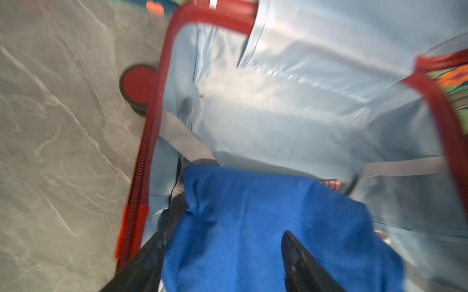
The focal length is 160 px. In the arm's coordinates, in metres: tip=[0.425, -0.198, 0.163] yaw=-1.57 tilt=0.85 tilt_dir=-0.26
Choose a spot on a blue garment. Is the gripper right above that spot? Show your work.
Blue garment: at (223, 250)
Going straight down, the gripper lands at: (204, 231)
Error right in the picture ≈ 0.018 m
Error up in the picture ≈ -0.015 m
Picture right, in the arm's axes = (cos(yaw), sin(yaw)) = (cos(-1.57), sin(-1.57)) = (0.001, -1.000)
Picture up, in the arm's axes = (-sin(yaw), cos(yaw)) = (1.000, 0.001)
Move = error right · picture right + error up · picture up = 0.018 · (0.001, -1.000) + (-0.015) · (1.000, 0.001) = (-0.015, -0.018) m
Goal = tip + move = (0.425, -0.198) + (-0.015, -0.018) = (0.410, -0.216) m
Distance to move = √((-0.015)² + (-0.018)²) = 0.023 m
Lined up (within 0.02 m)? 0.023 ≥ 0.02, so no
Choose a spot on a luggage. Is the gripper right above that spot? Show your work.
Luggage: at (298, 85)
Going straight down, the gripper lands at: (204, 231)
Error right in the picture ≈ 0.147 m
Error up in the picture ≈ 0.194 m
Picture right, in the arm's axes = (cos(yaw), sin(yaw)) = (cos(-1.57), sin(-1.57)) = (0.001, -1.000)
Picture up, in the arm's axes = (-sin(yaw), cos(yaw)) = (1.000, 0.001)
Move = error right · picture right + error up · picture up = 0.147 · (0.001, -1.000) + 0.194 · (1.000, 0.001) = (0.194, -0.147) m
Goal = tip + move = (0.425, -0.198) + (0.194, -0.147) = (0.619, -0.345) m
Distance to move = √(0.194² + (-0.147)²) = 0.243 m
Lined up (within 0.02 m)? 0.243 ≥ 0.02, so no
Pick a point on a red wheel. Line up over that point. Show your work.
Red wheel: at (137, 81)
Going straight down, the gripper lands at: (204, 231)
Error right in the picture ≈ -0.085 m
Error up in the picture ≈ 0.158 m
Picture right, in the arm's axes = (cos(yaw), sin(yaw)) = (cos(-1.57), sin(-1.57)) = (0.001, -1.000)
Picture up, in the arm's axes = (-sin(yaw), cos(yaw)) = (1.000, 0.001)
Move = error right · picture right + error up · picture up = -0.085 · (0.001, -1.000) + 0.158 · (1.000, 0.001) = (0.158, 0.085) m
Goal = tip + move = (0.425, -0.198) + (0.158, 0.085) = (0.583, -0.113) m
Distance to move = √(0.158² + 0.085²) = 0.179 m
Lined up before the move (within 0.02 m)? 0.179 ≥ 0.02, so no
